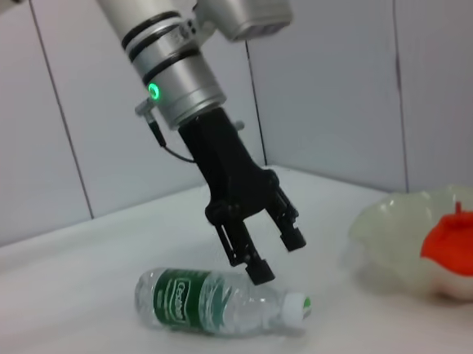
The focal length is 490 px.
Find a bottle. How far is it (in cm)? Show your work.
Pixel: (220, 303)
Edge pixels: (134, 297), (310, 310)
Size in pixels = √((310 − 134)² + (310 − 297)²) = 176 px
Physical size ≈ 18.1 cm
Depth = focal length × physical size / size in pixels = 490 × 18.1 / 176 = 50.4 cm
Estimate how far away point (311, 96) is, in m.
0.891
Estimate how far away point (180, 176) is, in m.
1.024
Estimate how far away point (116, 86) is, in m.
0.923
